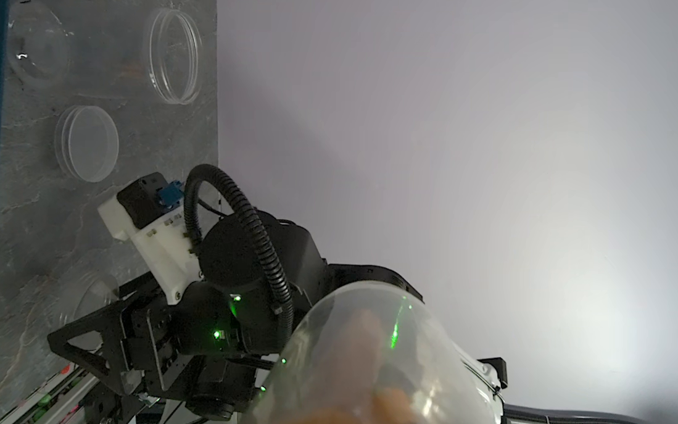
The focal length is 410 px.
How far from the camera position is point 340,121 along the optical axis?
28.23 inches

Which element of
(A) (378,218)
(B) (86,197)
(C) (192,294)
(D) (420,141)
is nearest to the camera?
(C) (192,294)

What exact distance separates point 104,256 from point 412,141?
485mm

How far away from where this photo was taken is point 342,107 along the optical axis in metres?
0.710

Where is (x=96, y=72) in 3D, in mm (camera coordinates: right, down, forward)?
(-220, -119, 391)

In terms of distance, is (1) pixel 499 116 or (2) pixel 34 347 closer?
(2) pixel 34 347

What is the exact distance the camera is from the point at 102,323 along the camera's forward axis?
27.8cm

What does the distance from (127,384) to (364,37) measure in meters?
0.569

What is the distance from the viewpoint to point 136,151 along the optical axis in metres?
0.459

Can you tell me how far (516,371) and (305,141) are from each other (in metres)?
0.577

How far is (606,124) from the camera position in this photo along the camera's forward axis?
2.170ft

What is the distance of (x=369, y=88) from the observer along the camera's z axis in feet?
2.284

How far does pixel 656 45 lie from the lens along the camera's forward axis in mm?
623

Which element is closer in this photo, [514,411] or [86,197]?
[86,197]

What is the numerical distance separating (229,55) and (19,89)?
0.425 meters

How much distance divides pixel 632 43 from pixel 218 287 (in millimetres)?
713

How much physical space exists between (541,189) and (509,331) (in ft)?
0.860

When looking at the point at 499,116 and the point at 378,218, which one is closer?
the point at 499,116

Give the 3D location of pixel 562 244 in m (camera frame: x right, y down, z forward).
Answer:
(0.398, 0.055, 0.721)

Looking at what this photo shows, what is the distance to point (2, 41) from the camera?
0.284m

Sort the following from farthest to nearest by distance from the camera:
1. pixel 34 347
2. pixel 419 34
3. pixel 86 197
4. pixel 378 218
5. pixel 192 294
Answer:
pixel 378 218
pixel 419 34
pixel 86 197
pixel 34 347
pixel 192 294

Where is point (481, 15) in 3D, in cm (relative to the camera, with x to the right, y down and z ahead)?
(22.4, -28.6, 64.5)

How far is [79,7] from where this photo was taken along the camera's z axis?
36.3 cm
